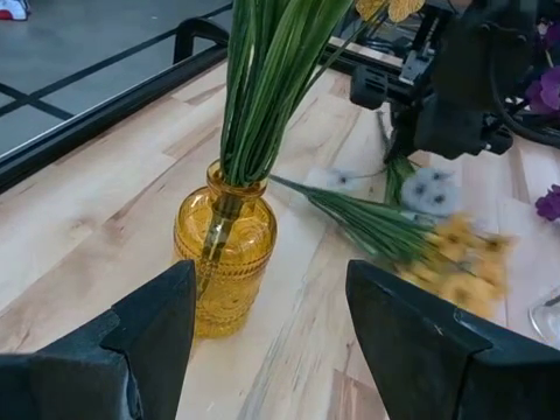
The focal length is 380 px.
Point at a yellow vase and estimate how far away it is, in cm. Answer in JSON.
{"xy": [226, 225], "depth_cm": 21.7}
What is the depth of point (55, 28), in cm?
267.4
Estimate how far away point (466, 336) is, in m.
0.063
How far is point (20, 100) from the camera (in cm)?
194.8
